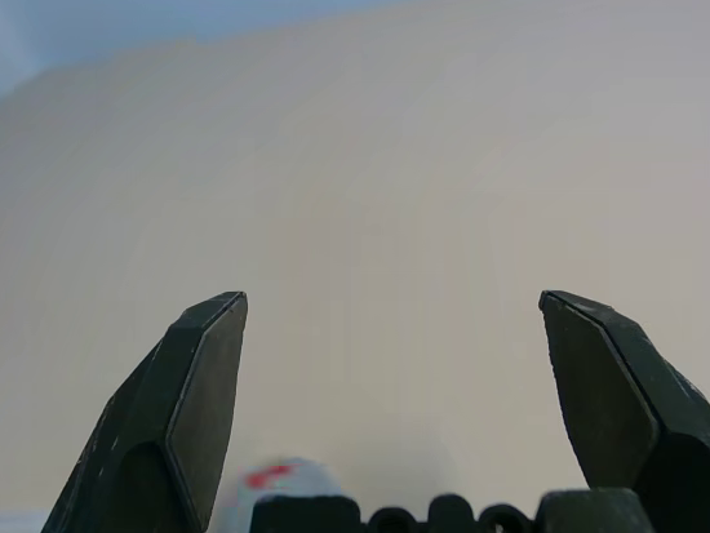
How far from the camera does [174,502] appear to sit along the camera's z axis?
0.267 ft

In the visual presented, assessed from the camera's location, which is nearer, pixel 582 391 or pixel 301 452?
pixel 582 391

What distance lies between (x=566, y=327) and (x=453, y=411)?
139 mm

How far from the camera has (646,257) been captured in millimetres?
296

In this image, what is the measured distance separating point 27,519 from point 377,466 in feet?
0.56

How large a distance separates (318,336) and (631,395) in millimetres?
228

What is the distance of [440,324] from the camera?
11.36 inches

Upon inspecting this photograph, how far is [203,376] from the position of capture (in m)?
0.09

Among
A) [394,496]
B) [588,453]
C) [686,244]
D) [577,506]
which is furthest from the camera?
[686,244]

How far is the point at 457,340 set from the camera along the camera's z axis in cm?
27.6

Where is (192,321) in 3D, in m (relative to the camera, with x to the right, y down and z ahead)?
(-0.033, 0.011, 0.102)

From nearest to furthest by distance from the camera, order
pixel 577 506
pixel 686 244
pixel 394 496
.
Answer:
pixel 577 506 → pixel 394 496 → pixel 686 244

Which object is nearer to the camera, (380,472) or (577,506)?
(577,506)

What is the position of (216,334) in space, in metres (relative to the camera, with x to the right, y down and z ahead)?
(-0.028, 0.014, 0.103)

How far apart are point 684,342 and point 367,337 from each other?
6.35 inches

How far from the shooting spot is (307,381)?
0.907ft

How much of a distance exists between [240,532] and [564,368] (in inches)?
6.61

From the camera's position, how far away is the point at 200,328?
100 mm

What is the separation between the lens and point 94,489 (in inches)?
2.67

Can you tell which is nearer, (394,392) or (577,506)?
(577,506)

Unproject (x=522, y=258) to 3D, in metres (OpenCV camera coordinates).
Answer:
(0.104, -0.005, 0.317)

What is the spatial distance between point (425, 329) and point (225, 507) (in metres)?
0.14

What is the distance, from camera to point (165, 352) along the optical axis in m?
0.09
